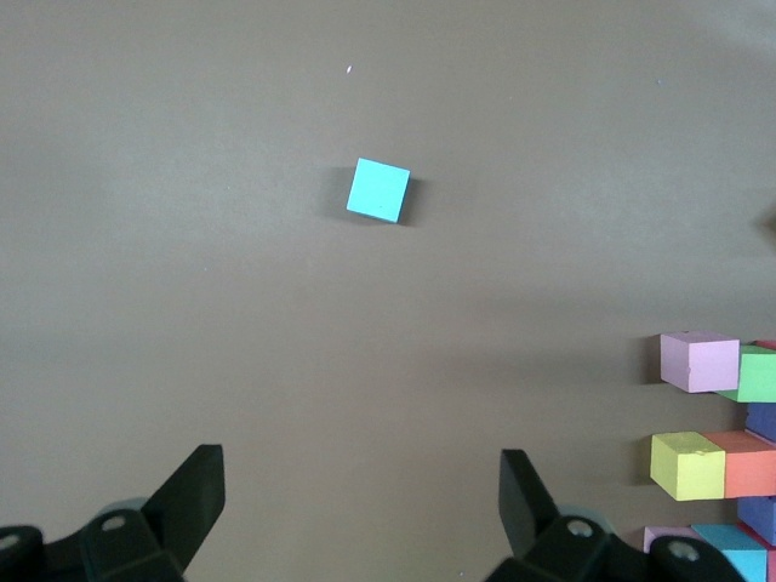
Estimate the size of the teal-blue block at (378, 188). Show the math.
Real span ≈ 6.1 cm
Edges: (371, 216), (385, 164)
Span in pixels = √((385 − 371)² + (216 − 164)²) = 54 px
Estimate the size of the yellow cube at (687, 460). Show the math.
Real span ≈ 8.5 cm
Edges: (687, 432), (687, 500)
Span in pixels = 500 − 432 = 68 px
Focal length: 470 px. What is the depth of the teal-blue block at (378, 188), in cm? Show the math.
Distance = focal length × real span ÷ span in pixels = 470 × 6.1 ÷ 54 = 53.1 cm
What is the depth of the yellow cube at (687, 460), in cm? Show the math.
Distance = focal length × real span ÷ span in pixels = 470 × 8.5 ÷ 68 = 58.8 cm
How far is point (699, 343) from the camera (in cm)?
55.1
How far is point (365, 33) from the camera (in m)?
0.565
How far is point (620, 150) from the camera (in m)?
0.582
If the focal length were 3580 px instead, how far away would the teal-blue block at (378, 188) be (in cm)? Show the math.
Distance = focal length × real span ÷ span in pixels = 3580 × 6.1 ÷ 54 = 404.4 cm
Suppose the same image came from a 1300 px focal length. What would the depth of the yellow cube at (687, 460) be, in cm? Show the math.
Distance = focal length × real span ÷ span in pixels = 1300 × 8.5 ÷ 68 = 162.5 cm
